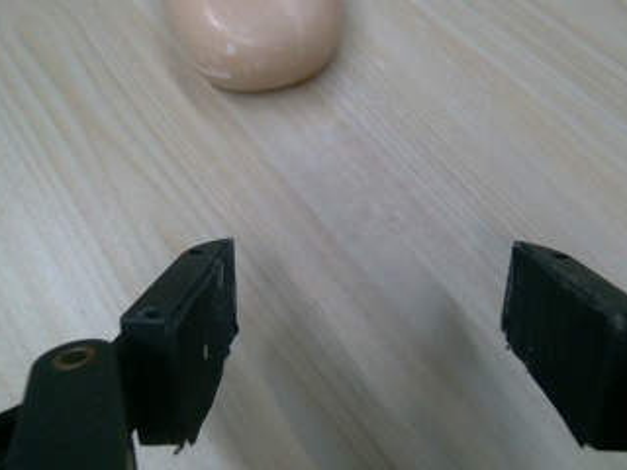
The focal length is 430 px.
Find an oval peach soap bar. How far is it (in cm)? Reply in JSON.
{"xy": [257, 44], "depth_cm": 12.3}
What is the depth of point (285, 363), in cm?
11.7
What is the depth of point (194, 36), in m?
0.12
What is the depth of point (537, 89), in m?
0.14
